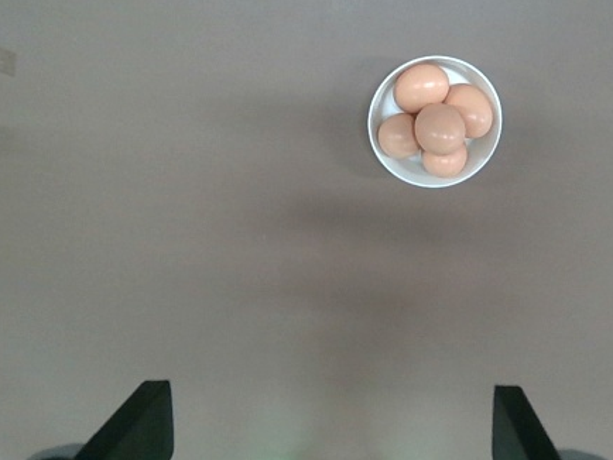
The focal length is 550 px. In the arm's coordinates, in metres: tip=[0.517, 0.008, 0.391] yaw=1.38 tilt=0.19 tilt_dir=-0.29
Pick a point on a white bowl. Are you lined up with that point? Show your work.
White bowl: pixel (408, 170)
Spot straight below the gripper: (365, 137)
Error right in the picture ≈ 0.041 m
Error up in the picture ≈ -0.023 m
Picture right, in the arm's axes = (cos(yaw), sin(yaw)) = (cos(1.38), sin(1.38)) = (0.190, 0.982)
Picture up, in the arm's axes = (-sin(yaw), cos(yaw)) = (-0.982, 0.190)
Move = error right * picture right + error up * picture up = 0.041 * (0.190, 0.982) + (-0.023) * (-0.982, 0.190) = (0.030, 0.036) m
New position = tip + move = (0.517, 0.008) + (0.030, 0.036) = (0.547, 0.044) m
Distance to move = sqrt(0.030^2 + 0.036^2) = 0.047 m
Lined up (within 0.02 m)? 0.047 >= 0.02, so no
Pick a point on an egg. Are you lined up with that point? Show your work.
Egg: pixel (421, 85)
Spot straight below the gripper: (365, 137)
Error right in the picture ≈ 0.051 m
Error up in the picture ≈ 0.056 m
Picture right, in the arm's axes = (cos(yaw), sin(yaw)) = (cos(1.38), sin(1.38)) = (0.190, 0.982)
Picture up, in the arm's axes = (-sin(yaw), cos(yaw)) = (-0.982, 0.190)
Move = error right * picture right + error up * picture up = 0.051 * (0.190, 0.982) + 0.056 * (-0.982, 0.190) = (-0.045, 0.061) m
New position = tip + move = (0.517, 0.008) + (-0.045, 0.061) = (0.472, 0.069) m
Distance to move = sqrt((-0.045)^2 + 0.061^2) = 0.076 m
Lined up (within 0.02 m)? 0.076 >= 0.02, so no
